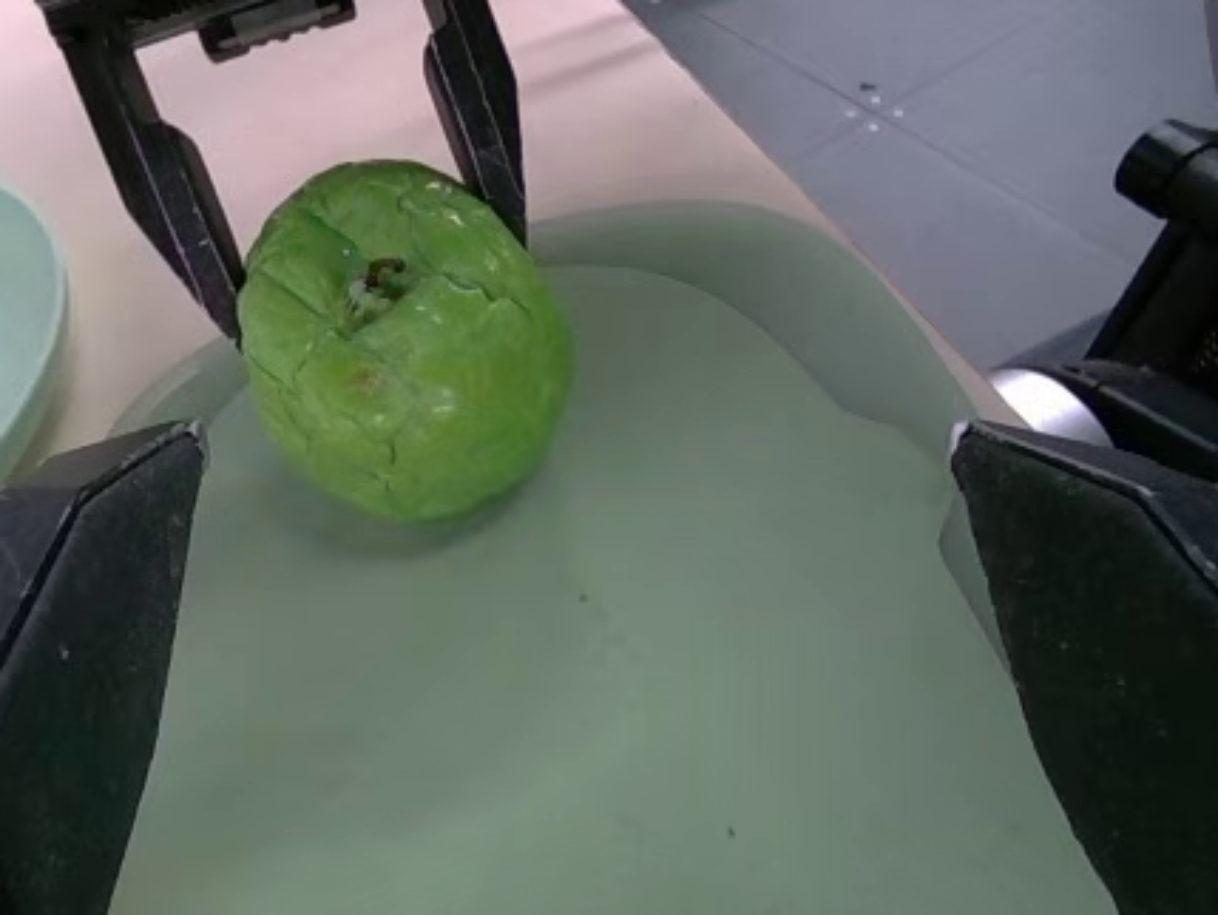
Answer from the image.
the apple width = 6 centimeters.
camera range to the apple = 21 centimeters.
